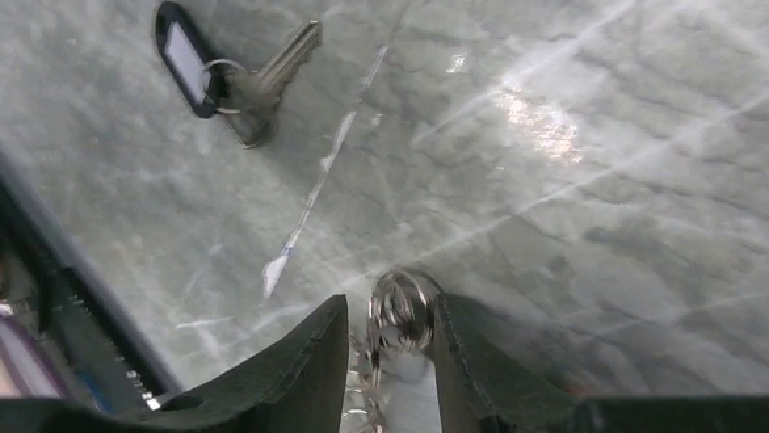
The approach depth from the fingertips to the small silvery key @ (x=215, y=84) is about 68 mm.
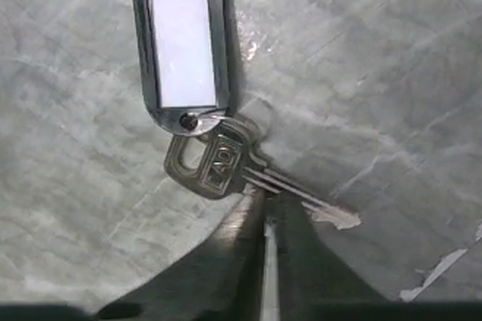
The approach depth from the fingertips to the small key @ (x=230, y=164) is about 8 mm.
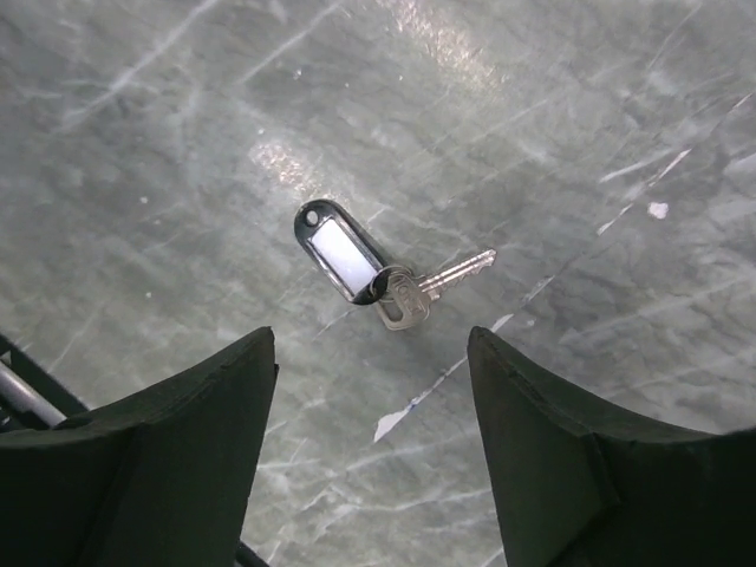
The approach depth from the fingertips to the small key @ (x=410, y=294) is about 37 mm.
